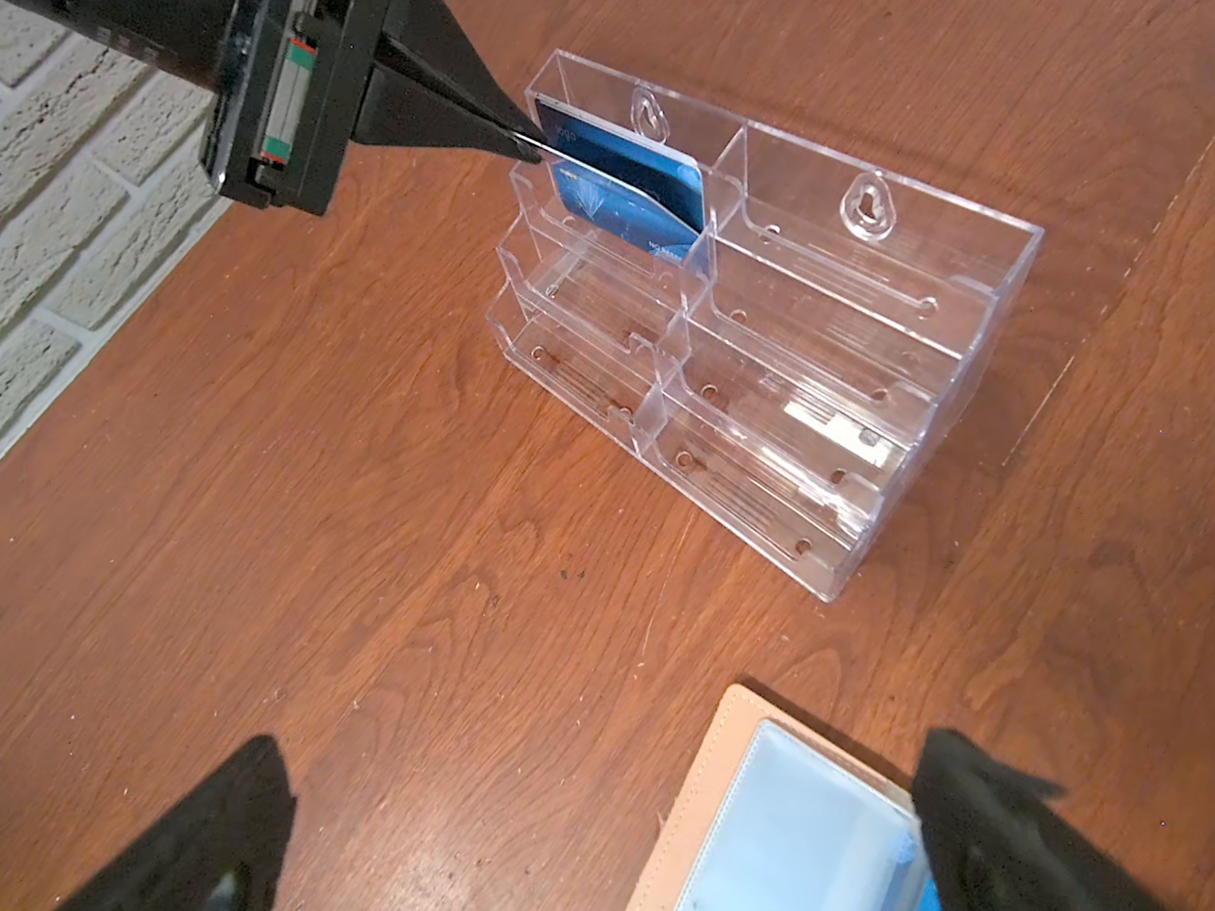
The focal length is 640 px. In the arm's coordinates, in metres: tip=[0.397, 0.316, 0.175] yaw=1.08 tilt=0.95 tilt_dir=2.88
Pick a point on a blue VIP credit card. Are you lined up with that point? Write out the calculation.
Blue VIP credit card: pixel (634, 190)
Spot straight below the gripper: (740, 756)
Offset right in the image ≈ -0.016 m
Offset up in the image ≈ 0.187 m
Image right, in the arm's axes = (cos(yaw), sin(yaw)) = (cos(1.08), sin(1.08)) = (0.471, 0.882)
Image up, in the arm's axes = (-sin(yaw), cos(yaw)) = (-0.882, 0.471)
Move = offset right × image right + offset up × image up = -0.016 × (0.471, 0.882) + 0.187 × (-0.882, 0.471) = (-0.172, 0.074) m
New position = tip + move = (0.397, 0.316) + (-0.172, 0.074) = (0.225, 0.390) m
Length of the move = √((-0.172)² + 0.074²) = 0.187 m
Lined up (within 0.02 m)? 0.187 ≥ 0.02, so no
